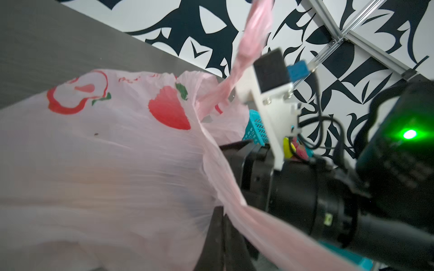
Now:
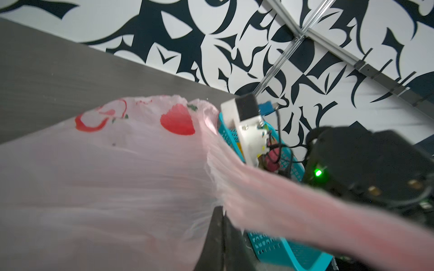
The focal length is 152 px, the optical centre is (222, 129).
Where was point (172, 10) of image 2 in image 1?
[210, 6]
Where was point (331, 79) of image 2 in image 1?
[370, 88]
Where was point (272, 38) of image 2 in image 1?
[307, 40]
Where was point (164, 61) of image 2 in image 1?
[196, 55]
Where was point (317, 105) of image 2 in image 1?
[351, 114]
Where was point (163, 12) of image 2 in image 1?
[200, 7]
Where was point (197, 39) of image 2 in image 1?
[230, 35]
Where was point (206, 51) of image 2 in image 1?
[237, 48]
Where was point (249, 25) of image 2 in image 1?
[285, 24]
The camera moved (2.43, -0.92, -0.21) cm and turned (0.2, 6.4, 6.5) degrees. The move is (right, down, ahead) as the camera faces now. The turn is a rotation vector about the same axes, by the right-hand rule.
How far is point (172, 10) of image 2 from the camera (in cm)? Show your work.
In image 1: (210, 6)
Lens distortion: small, but non-square pixels can throw off triangulation
Estimated depth ≈ 50.3 cm
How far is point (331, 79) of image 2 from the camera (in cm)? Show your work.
In image 1: (370, 88)
Lens distortion: small
Corrected for the turn = (370, 88) rotated by (-0.2, -6.4, -6.5) degrees = (335, 78)
Parallax in x = 335 − 331 = 4 px, too small to triangulate
Estimated depth ≈ 72.0 cm
